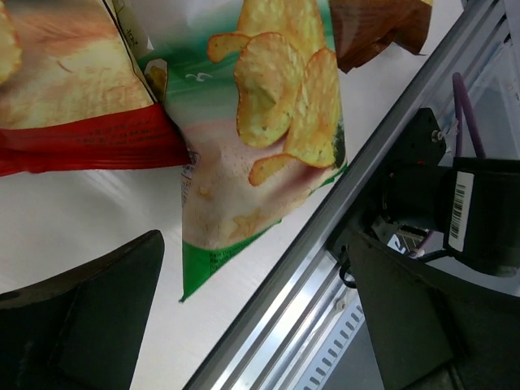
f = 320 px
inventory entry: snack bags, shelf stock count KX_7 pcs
[request] how much distance between gripper fingers and the ribbed aluminium rail at (316, 283)
[m] No need to be exact. Format: JSON
[reply] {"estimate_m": 0.18}
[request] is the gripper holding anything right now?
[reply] no, nothing
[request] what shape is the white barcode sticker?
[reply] a narrow rectangle
[request] How far is the glossy red chips bag at (72, 90) displaced sideways from the gripper fingers? [m] No need to be exact. Format: JSON Positive means right.
[reply] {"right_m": -0.08}
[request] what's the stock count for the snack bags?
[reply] KX_7 pcs
[request] I'm aiming for the dark brown chips bag at (374, 28): left or right from here? Format: JSON
[reply] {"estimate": "right"}
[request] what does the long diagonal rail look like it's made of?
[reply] metal, probably aluminium
